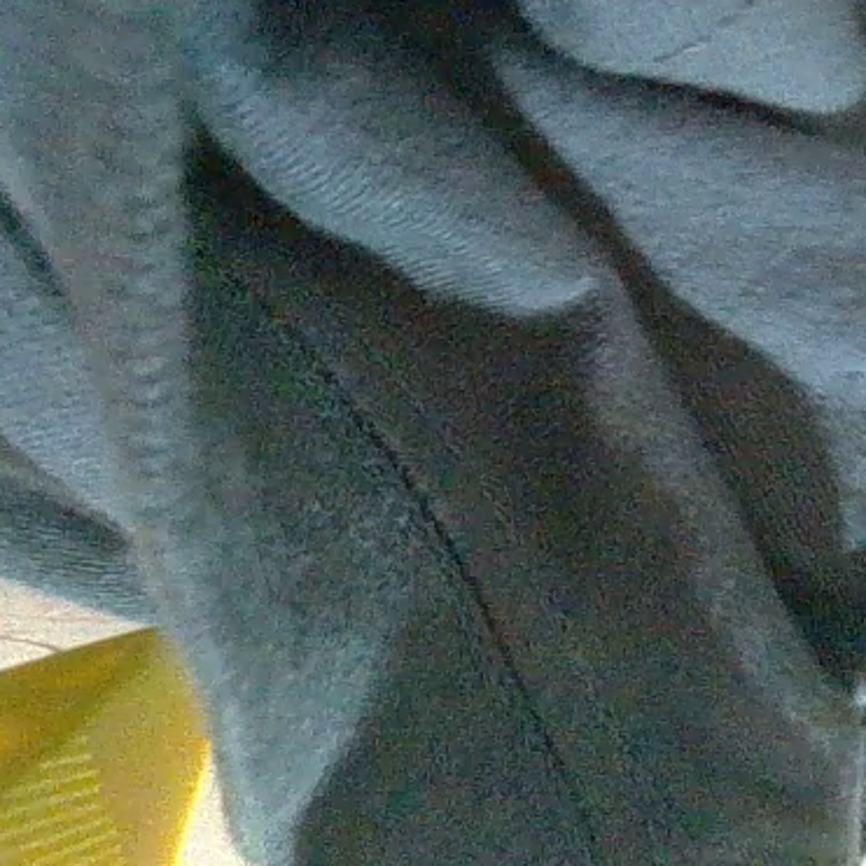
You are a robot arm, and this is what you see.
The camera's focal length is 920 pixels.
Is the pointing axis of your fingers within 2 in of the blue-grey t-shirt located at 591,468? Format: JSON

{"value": true}

